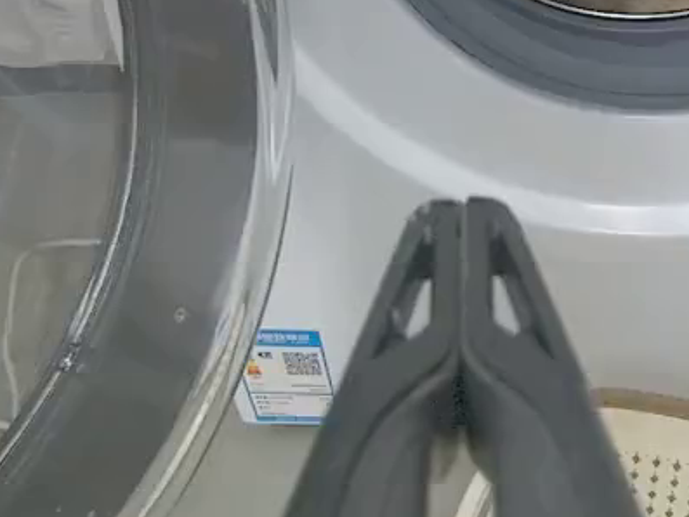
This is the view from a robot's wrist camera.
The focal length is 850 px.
How much distance lies between the spot at x=608, y=89 and the spot at x=427, y=23, point to point?
a. 0.175m
b. 0.108m
-> b
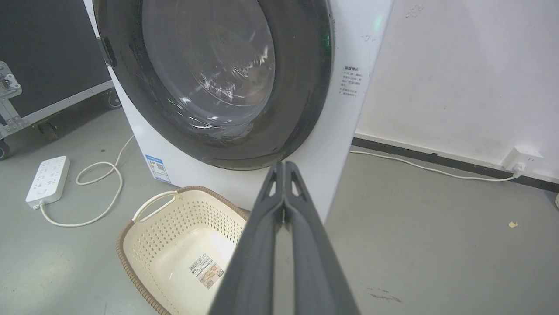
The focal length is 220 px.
How much distance lies between the spot at x=59, y=294 and the spot at x=396, y=152, point to point?
a. 0.234m
b. 0.702m
c. 0.405m
d. 1.215m
-> d
